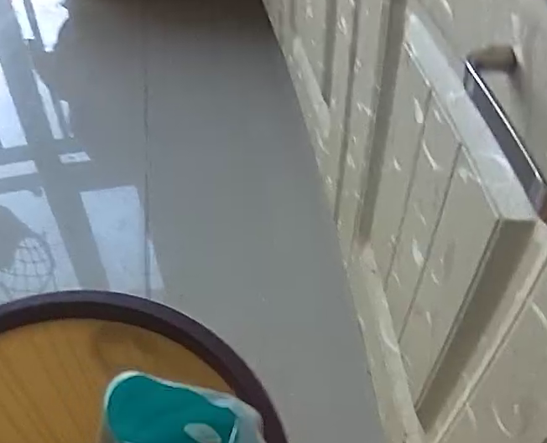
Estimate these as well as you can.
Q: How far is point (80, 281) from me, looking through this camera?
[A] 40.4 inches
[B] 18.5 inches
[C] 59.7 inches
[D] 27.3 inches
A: D
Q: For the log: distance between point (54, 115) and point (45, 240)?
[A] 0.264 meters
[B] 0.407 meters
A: A
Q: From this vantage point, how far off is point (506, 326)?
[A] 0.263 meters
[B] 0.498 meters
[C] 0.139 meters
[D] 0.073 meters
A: A
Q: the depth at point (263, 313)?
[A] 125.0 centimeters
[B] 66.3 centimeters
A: B
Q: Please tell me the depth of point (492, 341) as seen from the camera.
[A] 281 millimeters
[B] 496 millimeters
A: A
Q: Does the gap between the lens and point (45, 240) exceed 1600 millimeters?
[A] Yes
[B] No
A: B
